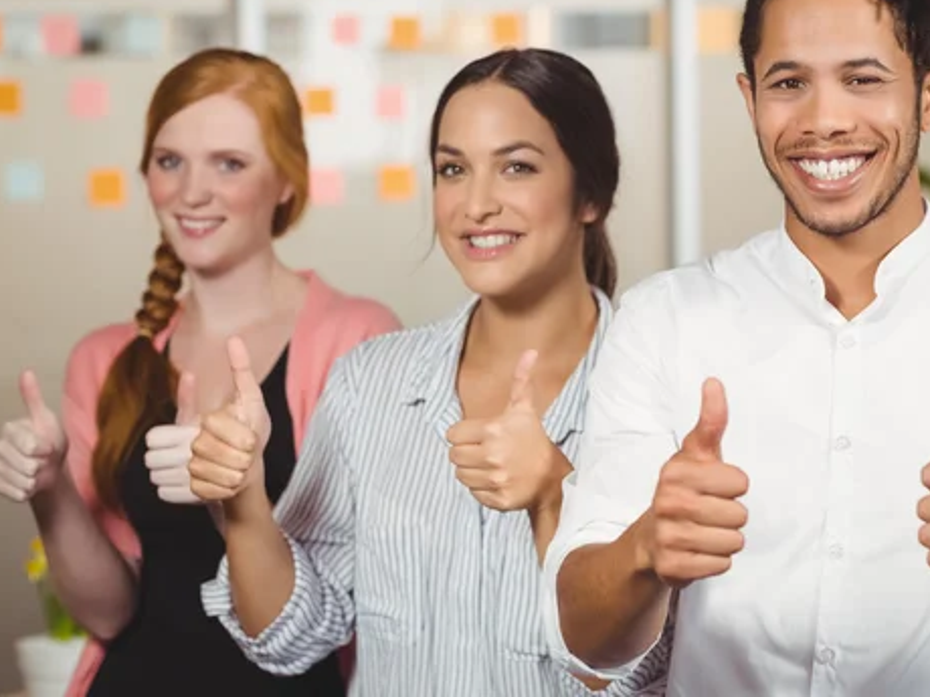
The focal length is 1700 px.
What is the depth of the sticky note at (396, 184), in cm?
456.2
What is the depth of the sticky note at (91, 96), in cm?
437.1
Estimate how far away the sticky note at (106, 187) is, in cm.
436.7
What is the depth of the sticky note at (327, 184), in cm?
455.1
